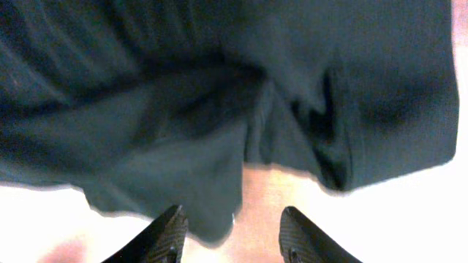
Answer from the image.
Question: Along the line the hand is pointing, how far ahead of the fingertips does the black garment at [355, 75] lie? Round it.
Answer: Approximately 8 cm.

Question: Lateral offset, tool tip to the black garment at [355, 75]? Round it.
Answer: 8 cm right.

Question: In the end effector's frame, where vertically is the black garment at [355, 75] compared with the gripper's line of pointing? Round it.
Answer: 4 cm up.

